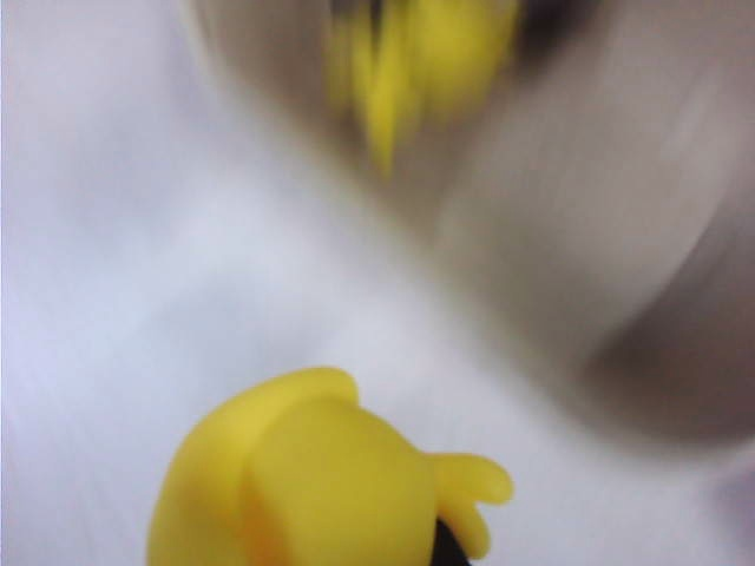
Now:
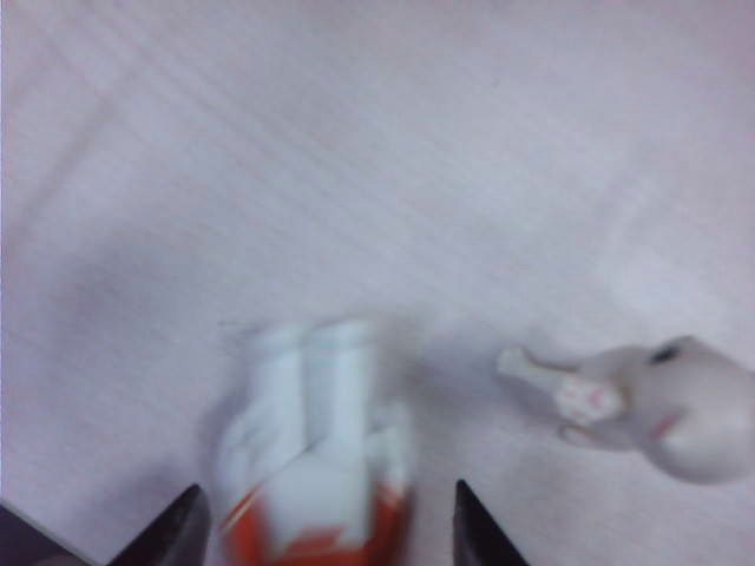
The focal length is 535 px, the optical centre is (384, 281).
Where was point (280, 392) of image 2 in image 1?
out of view
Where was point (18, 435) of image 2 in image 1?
out of view
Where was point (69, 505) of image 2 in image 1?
out of view
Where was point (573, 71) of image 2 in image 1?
out of view
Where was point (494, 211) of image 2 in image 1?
out of view
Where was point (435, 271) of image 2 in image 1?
out of view
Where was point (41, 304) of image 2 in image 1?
out of view
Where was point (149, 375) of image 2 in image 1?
out of view
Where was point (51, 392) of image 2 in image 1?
out of view
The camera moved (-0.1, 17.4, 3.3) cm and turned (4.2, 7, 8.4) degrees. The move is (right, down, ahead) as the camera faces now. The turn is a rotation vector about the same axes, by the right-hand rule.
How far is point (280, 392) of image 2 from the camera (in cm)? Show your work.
Same point in image 1: out of view, so can't triangulate
Depth ≈ 11.9 cm
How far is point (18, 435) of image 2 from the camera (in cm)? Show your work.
Same point in image 1: out of view, so can't triangulate
Depth ≈ 11.8 cm
